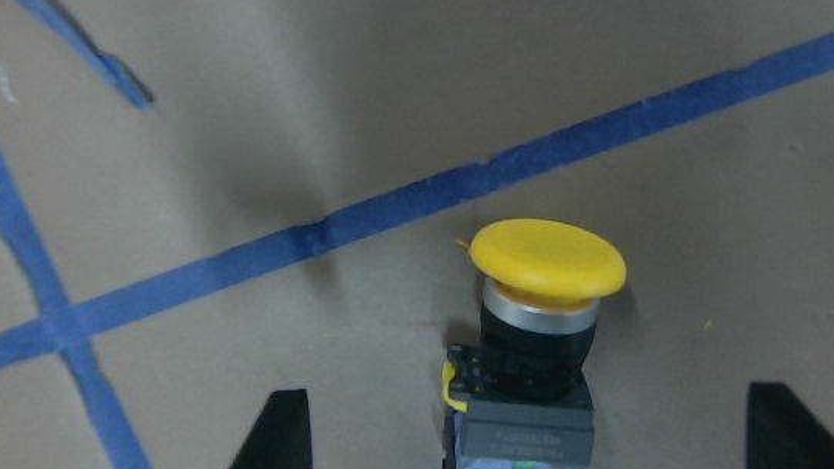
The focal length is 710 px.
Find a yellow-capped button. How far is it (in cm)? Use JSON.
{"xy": [552, 259], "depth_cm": 16.0}
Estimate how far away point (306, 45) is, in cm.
18.1
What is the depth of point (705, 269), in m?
0.198
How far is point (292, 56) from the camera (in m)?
0.181
